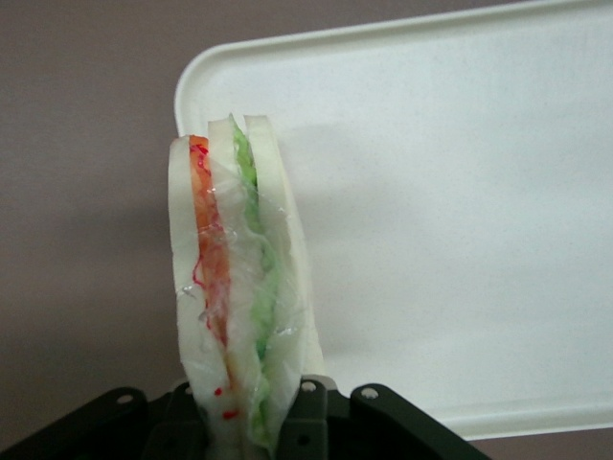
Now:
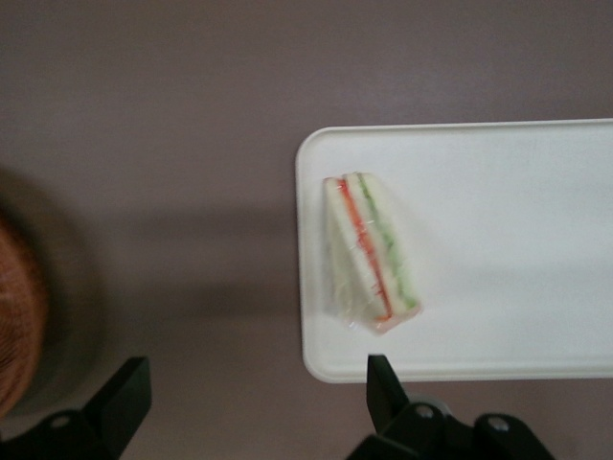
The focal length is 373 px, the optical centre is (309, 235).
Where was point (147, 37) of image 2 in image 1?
out of view
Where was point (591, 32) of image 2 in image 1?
out of view
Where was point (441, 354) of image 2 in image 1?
[448, 395]
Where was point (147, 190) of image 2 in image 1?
out of view
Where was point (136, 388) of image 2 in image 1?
on the gripper
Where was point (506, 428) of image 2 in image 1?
on the gripper
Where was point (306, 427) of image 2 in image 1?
out of view
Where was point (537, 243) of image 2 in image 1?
[588, 213]
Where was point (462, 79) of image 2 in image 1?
out of view
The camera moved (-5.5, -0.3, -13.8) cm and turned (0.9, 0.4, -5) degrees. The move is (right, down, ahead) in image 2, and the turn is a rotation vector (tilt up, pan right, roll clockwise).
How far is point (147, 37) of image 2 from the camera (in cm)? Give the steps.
Same point in image 1: out of view, so can't triangulate
Estimated depth ≈ 34.5 cm
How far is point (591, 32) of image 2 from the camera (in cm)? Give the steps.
Same point in image 1: out of view, so can't triangulate
Estimated depth ≈ 33.4 cm
